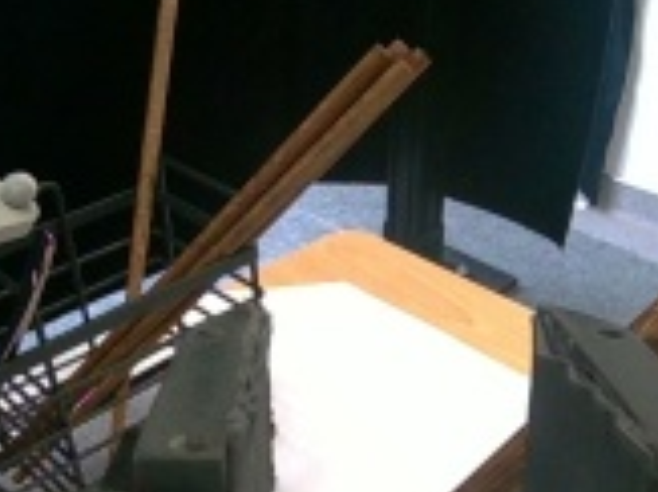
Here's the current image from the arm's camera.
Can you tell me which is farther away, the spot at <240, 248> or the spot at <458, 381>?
the spot at <458, 381>
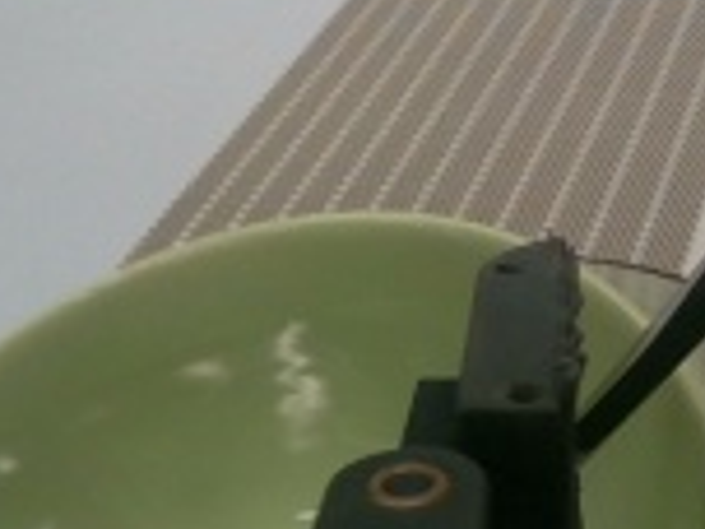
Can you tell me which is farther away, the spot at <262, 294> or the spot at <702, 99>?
the spot at <702, 99>
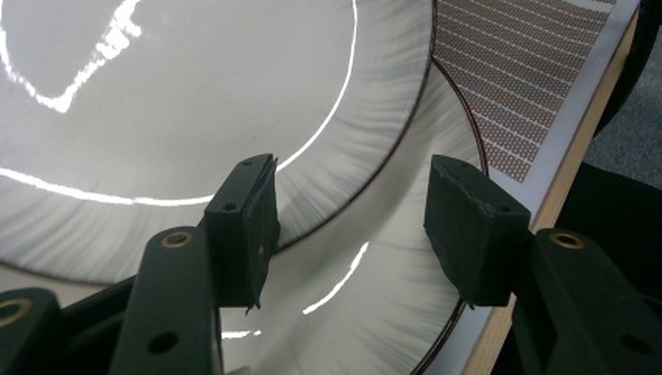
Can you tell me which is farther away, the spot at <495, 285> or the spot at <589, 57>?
the spot at <589, 57>
